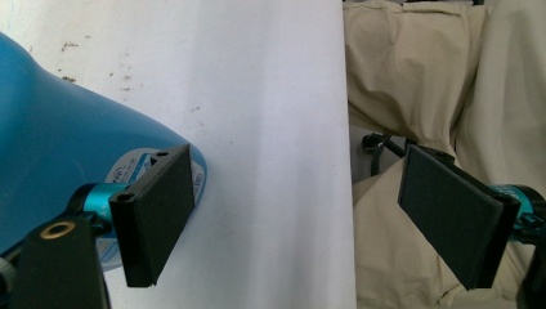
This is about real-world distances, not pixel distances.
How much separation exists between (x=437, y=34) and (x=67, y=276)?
0.427 metres

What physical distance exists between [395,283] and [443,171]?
27.9 cm

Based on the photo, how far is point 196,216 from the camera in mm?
211

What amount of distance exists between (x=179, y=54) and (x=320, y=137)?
0.453ft

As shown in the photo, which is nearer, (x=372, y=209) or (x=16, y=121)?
(x=16, y=121)

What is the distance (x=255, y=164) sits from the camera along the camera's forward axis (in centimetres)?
21.7

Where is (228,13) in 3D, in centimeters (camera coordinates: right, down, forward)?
(-3.9, -12.4, 24.4)

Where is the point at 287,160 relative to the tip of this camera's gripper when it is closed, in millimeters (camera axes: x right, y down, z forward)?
(2, -3, 104)

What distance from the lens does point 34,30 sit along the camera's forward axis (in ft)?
0.812

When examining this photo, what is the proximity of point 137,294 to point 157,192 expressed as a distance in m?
0.167

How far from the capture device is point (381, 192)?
1.114 feet

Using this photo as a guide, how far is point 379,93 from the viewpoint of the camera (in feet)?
1.226

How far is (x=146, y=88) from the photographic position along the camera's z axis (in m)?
0.233

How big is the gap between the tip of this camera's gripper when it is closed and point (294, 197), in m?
0.101

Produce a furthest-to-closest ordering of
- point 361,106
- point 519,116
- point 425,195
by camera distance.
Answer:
point 361,106 → point 519,116 → point 425,195

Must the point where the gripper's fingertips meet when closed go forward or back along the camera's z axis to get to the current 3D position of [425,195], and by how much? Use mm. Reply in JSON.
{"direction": "back", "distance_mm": 21}

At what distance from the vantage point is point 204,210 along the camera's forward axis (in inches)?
8.34

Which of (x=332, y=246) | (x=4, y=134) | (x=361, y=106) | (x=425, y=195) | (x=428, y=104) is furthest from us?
(x=361, y=106)

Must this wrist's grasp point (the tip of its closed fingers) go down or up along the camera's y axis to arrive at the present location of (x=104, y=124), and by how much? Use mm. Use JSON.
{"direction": "up", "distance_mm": 18}

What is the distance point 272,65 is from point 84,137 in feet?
0.558

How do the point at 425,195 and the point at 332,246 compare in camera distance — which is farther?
the point at 332,246

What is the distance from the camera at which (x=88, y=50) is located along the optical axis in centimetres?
24.2

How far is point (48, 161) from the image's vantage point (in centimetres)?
7.9

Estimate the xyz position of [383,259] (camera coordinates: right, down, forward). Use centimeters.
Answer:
(12.2, 11.7, 31.0)

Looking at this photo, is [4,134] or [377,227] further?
[377,227]

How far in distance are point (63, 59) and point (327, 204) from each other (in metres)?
0.255

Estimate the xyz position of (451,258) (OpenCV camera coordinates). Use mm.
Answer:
(51, 30, 80)
